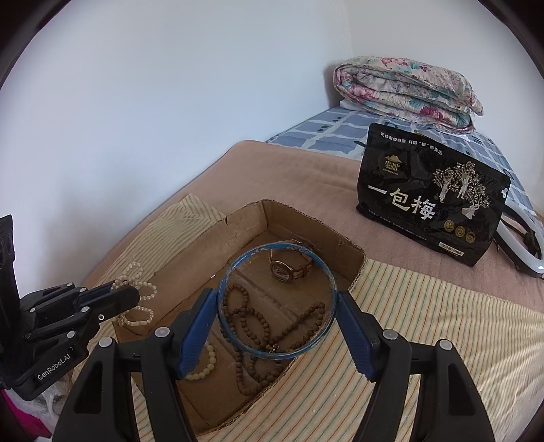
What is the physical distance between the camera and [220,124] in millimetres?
525

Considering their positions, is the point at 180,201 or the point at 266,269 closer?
the point at 266,269

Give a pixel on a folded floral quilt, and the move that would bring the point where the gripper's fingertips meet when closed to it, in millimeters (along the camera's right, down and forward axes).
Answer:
(408, 92), offset (619, -692, 513)

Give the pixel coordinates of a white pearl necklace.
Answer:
[148, 284]

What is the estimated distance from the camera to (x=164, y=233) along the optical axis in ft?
1.105

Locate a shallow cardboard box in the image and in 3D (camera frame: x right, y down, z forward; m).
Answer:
[245, 218], at (-0.039, -0.024, 0.294)

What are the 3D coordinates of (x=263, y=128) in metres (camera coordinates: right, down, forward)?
(-0.034, -0.370, 0.658)

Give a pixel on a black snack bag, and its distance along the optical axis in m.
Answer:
[432, 194], 0.234 m

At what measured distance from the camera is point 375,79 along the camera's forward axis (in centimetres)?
69.1

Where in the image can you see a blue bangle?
(238, 265)

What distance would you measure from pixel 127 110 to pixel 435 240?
62.2 cm

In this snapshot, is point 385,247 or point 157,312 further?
point 385,247

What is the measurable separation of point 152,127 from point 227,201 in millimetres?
260

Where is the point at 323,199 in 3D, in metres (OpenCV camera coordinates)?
(0.093, -0.066, 0.377)

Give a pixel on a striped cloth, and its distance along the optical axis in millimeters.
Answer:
(425, 323), 187 millimeters

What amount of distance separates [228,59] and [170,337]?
65.7 cm

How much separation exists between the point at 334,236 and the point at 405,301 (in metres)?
0.127

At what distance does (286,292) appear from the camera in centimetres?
25.0

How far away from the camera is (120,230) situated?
1.343 ft

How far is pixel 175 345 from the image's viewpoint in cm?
6.6

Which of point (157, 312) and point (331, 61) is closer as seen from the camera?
point (157, 312)

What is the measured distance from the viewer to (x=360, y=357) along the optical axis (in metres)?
0.071

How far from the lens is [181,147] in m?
0.462
